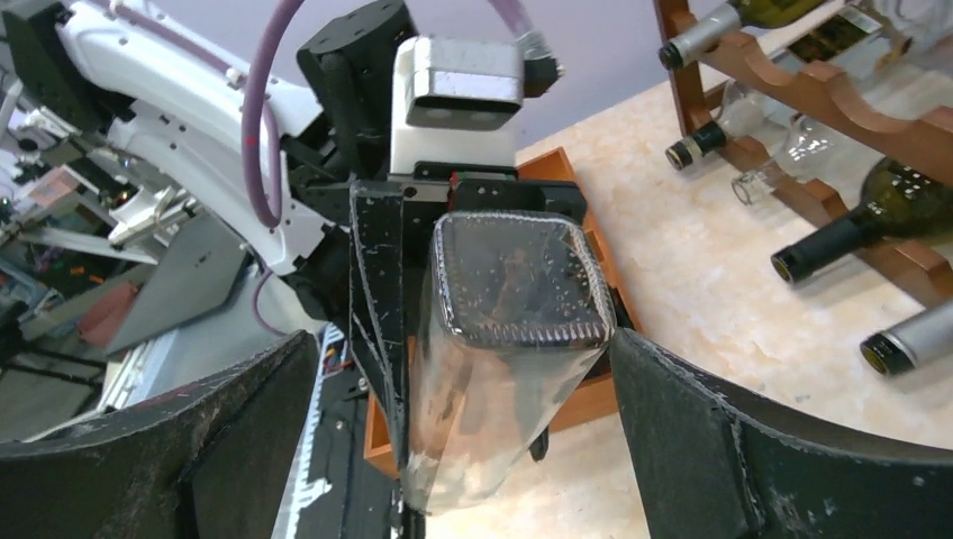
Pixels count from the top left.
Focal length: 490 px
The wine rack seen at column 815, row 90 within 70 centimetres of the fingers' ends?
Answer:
yep
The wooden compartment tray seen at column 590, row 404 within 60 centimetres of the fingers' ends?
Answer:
yep
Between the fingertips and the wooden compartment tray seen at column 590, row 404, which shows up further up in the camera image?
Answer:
the fingertips
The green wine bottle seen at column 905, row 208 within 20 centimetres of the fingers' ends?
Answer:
nope
